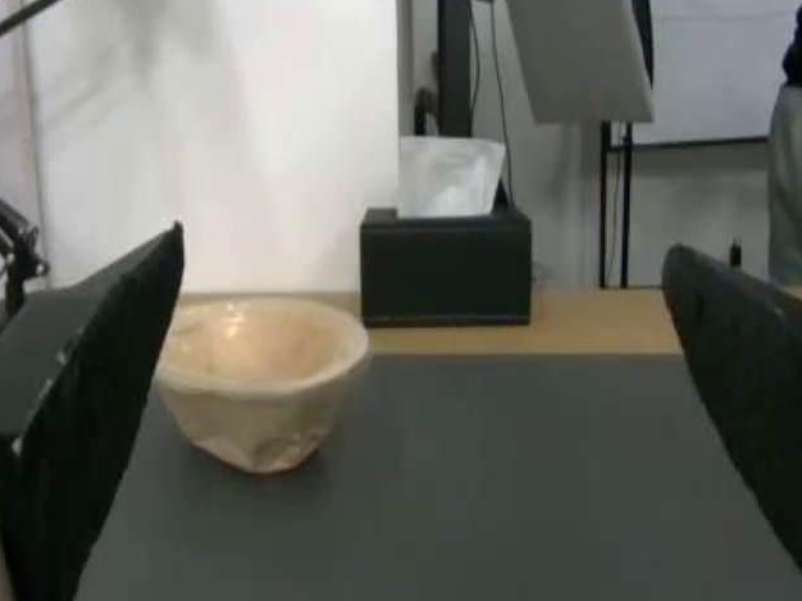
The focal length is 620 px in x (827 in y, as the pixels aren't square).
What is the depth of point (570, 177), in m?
2.871
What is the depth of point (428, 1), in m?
2.701
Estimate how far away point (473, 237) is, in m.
0.718
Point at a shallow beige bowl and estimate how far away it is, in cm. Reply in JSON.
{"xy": [240, 409], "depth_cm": 41.0}
